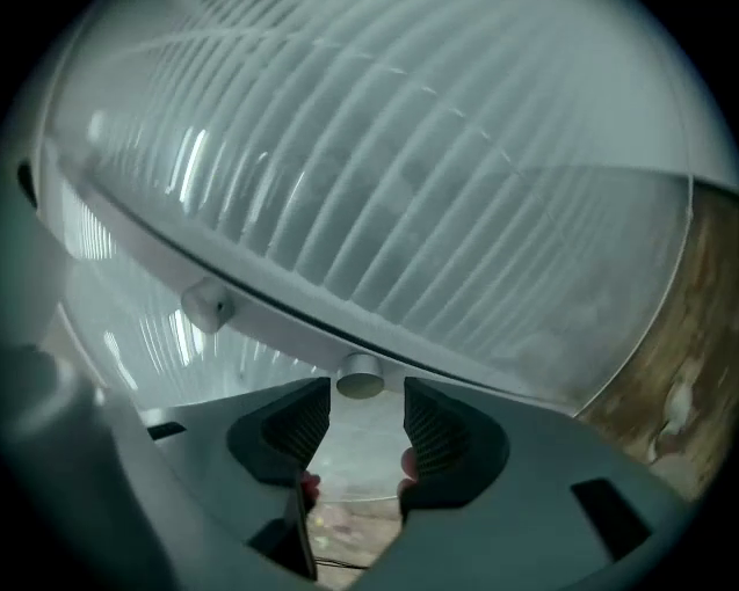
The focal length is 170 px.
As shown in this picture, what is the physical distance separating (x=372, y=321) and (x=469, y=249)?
0.07 metres

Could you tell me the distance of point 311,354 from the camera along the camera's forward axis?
0.339 feet

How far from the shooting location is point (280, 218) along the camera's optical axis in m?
0.08

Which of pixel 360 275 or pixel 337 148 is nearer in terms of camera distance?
pixel 337 148

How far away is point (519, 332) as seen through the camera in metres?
0.12

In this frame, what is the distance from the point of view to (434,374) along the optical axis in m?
0.13

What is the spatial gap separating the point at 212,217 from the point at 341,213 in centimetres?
9.5

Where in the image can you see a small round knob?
[361,378]

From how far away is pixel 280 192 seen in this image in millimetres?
72

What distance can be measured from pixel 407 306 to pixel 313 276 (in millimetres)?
57

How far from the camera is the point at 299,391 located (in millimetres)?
75

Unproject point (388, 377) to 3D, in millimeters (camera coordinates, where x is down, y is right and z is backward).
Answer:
(56, 13, -113)

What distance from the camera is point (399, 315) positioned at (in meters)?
0.11

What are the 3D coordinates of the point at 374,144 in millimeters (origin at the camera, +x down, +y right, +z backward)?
(-66, 2, -62)

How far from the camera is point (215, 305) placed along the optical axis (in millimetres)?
84

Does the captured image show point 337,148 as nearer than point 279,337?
Yes

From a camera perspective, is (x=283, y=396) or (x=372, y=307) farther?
(x=372, y=307)

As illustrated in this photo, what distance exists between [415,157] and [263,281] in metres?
0.10
